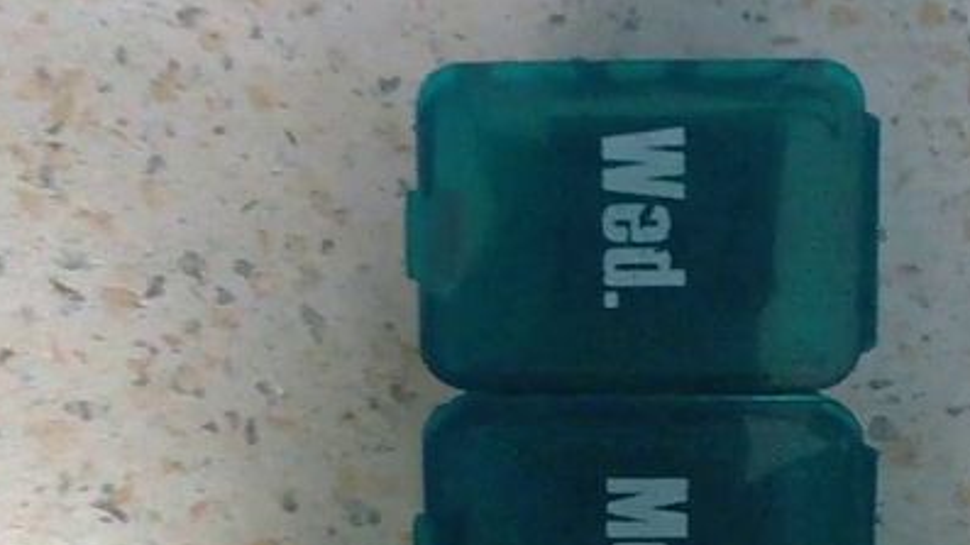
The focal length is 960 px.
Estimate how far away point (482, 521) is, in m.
0.09
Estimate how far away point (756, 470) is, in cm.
8.5
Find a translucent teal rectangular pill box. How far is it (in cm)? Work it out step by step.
Location: (631, 226)
Edge pixels: (409, 227), (875, 227)
Size in pixels = 875 - 409 = 466 px
Physical size: about 4.1 cm
Depth = focal length * physical size / size in pixels = 960 * 4.1 / 466 = 8.4 cm
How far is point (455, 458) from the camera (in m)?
0.09
